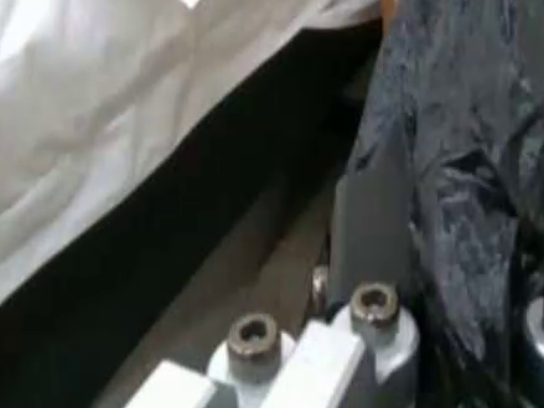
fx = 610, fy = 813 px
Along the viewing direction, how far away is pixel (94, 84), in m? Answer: Close to 0.329m.
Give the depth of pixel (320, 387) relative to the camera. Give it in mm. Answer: Estimated at 81mm.
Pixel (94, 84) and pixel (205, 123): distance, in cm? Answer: The distance is about 15.7cm.
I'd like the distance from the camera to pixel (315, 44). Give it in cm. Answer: Maybe 60.2cm.
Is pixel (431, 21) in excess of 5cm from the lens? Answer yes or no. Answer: Yes.
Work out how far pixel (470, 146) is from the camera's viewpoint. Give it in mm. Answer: 102mm.
